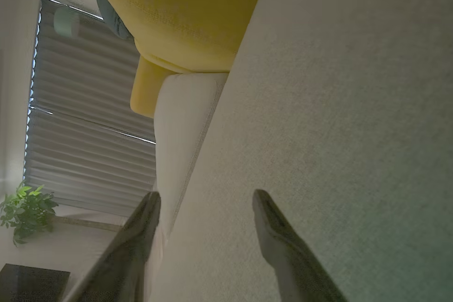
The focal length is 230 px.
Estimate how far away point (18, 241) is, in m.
2.968
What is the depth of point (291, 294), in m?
0.068
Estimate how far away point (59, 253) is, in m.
3.048
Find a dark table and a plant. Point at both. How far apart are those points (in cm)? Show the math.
Dark table: pixel (21, 296), depth ≈ 233.9 cm
Plant: pixel (26, 215), depth ≈ 302.5 cm
Difference across the image ≈ 88.6 cm
Depth difference = 302.5 - 233.9 = 68.6 cm
Straight-line distance = √(difference across the image² + depth difference²) = √(88.6² + 68.6²) = 112.1 cm
